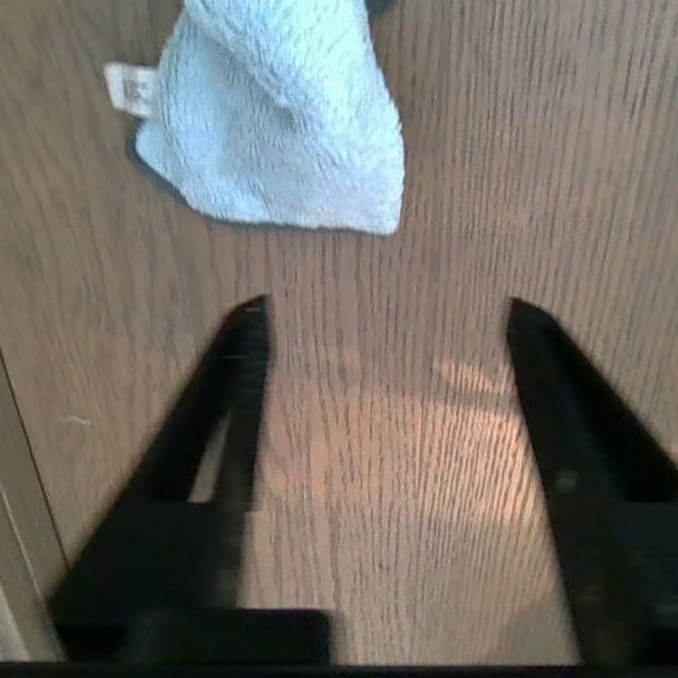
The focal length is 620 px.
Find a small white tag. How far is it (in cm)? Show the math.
Location: (130, 87)
Endpoints: (124, 111), (130, 64)
Span in pixels = sqrt((130 - 124)^2 + (111 - 64)^2) = 47 px
Physical span: about 2.0 cm
Distance from the camera = focal length * physical span / span in pixels = 620 * 2.0 / 47 = 26.4 cm
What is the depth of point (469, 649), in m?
0.451
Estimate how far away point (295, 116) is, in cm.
21.8
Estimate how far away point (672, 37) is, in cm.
25.2
